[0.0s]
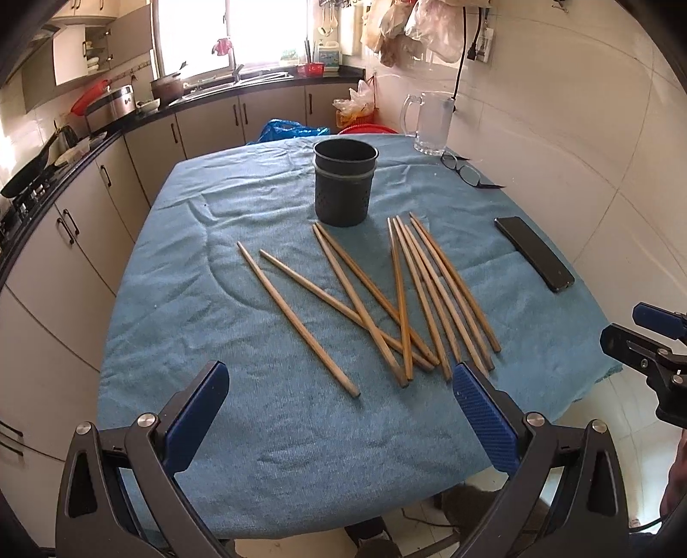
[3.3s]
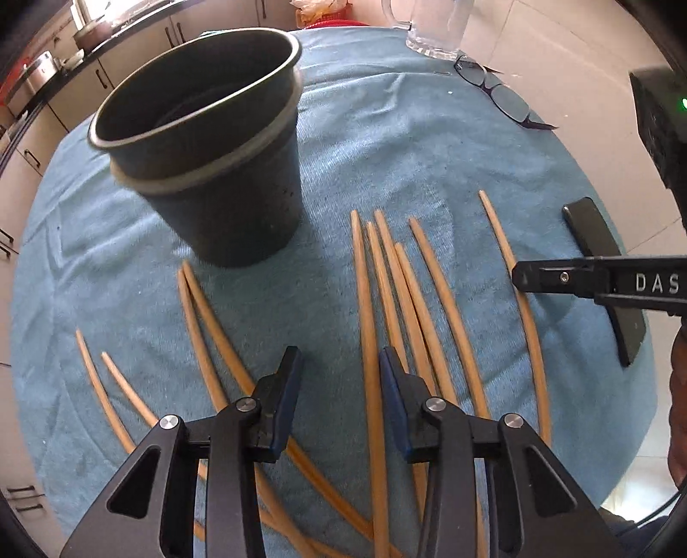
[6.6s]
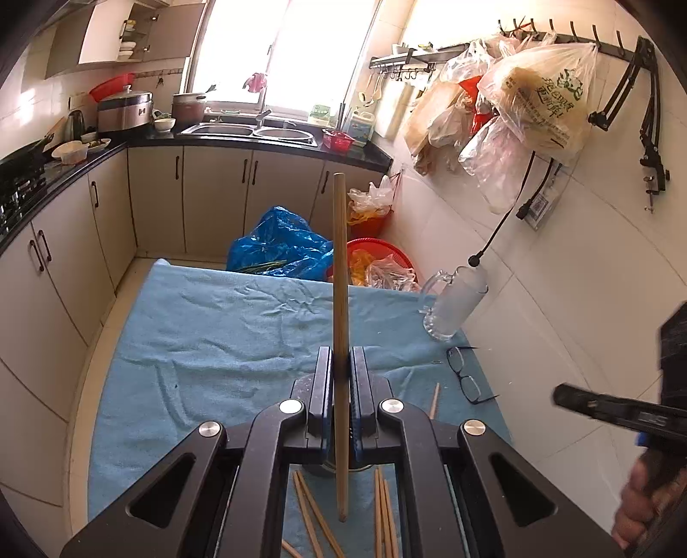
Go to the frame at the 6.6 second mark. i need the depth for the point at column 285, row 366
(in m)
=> 0.393
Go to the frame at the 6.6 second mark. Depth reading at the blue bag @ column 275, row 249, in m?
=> 0.839
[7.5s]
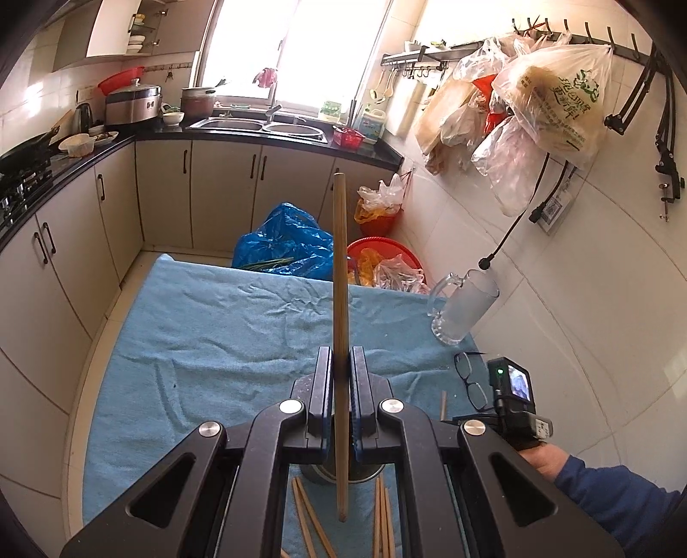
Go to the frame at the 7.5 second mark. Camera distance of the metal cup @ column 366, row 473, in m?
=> 0.217
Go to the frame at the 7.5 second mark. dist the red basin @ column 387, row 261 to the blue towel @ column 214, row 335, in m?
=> 0.700
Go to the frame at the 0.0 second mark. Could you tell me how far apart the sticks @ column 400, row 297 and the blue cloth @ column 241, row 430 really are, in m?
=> 0.197
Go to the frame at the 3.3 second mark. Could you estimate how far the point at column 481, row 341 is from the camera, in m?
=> 0.132
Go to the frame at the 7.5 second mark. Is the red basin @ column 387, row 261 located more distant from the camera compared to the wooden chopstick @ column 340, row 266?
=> yes
